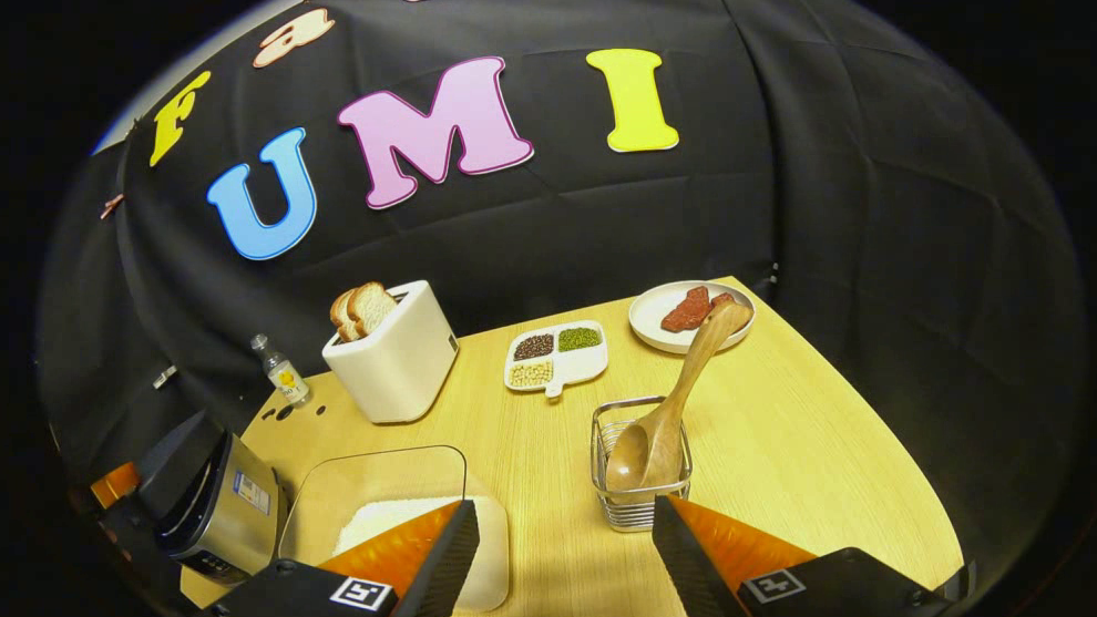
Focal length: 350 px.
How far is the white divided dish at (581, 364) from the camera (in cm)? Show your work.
Physical span ~ 16.4 cm
Edges: (502, 372), (607, 350)
Span in the image = sqrt((607 - 502)**2 + (372 - 350)**2) = 107 px
Depth = focal length * physical span / span in the image = 350 * 16.4 / 107 = 53.6 cm
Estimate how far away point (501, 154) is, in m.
0.592
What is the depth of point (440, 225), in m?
0.650
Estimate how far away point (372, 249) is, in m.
0.645
